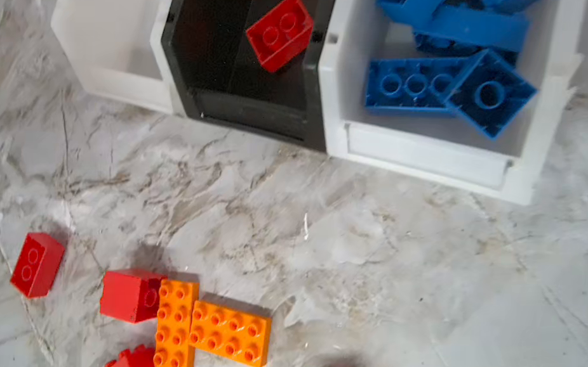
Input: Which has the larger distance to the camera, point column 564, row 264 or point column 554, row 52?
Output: point column 564, row 264
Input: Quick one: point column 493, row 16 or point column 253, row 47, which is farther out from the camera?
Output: point column 253, row 47
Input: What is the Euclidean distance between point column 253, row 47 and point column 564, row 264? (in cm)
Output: 24.3
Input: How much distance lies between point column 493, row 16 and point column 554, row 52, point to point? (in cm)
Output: 6.2
